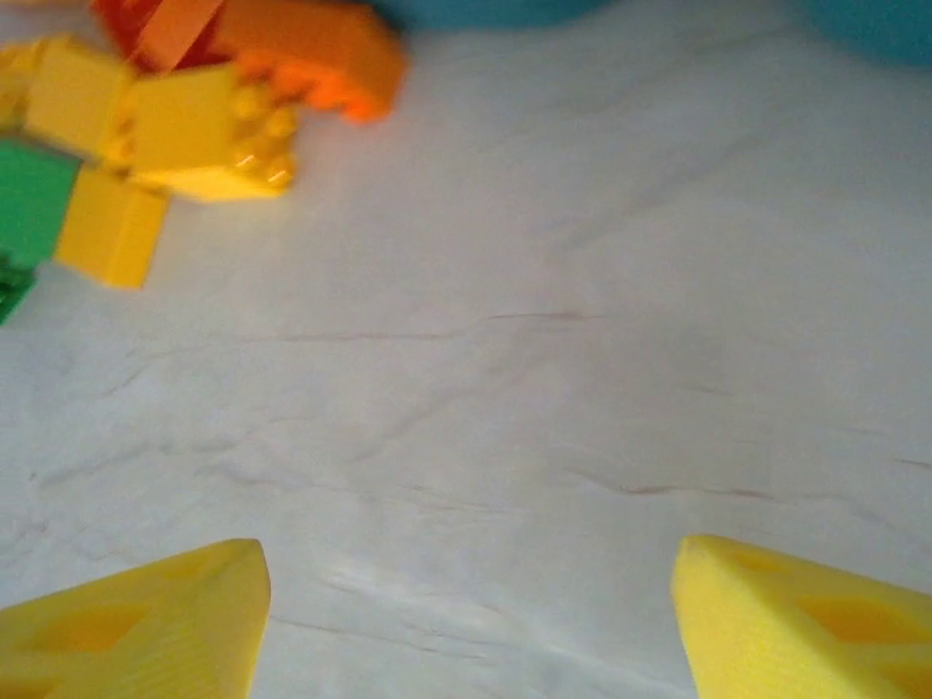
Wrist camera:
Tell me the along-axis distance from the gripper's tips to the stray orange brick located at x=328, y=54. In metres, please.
0.110m
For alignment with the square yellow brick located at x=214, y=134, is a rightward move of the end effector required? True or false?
false
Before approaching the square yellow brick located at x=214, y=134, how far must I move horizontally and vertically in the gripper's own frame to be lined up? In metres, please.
left 0.076m; up 0.055m
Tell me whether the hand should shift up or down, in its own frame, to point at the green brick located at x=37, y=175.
up
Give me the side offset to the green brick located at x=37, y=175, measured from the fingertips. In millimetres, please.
left 156mm
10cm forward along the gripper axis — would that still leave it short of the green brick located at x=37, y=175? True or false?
true
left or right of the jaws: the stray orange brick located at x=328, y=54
left
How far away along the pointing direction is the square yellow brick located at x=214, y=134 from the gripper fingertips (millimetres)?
115mm
